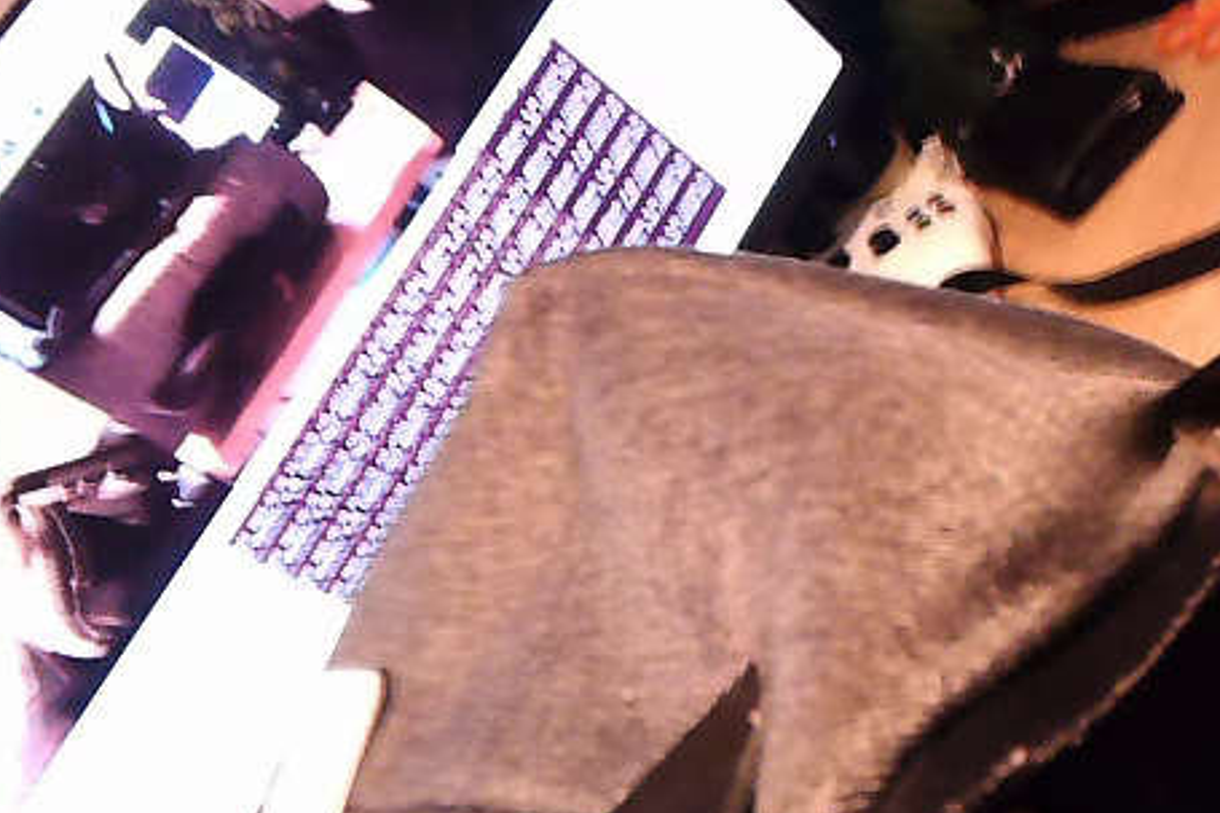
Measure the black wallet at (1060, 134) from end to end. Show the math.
Physical size ≈ 8.6 cm
Opposite edges: (1012, 192), (1115, 68)
Size in the image = √((1115 - 1012)² + (192 - 68)²) = 161 px
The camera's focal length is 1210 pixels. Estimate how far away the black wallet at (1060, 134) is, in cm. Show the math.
Depth = focal length · physical size / size in the image = 1210 · 8.6 / 161 = 64.6 cm
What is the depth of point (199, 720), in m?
0.513
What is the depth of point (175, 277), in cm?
49.7
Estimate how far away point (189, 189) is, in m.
0.497
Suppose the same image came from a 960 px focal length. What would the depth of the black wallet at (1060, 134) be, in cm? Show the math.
Depth = focal length · physical size / size in the image = 960 · 8.6 / 161 = 51.3 cm
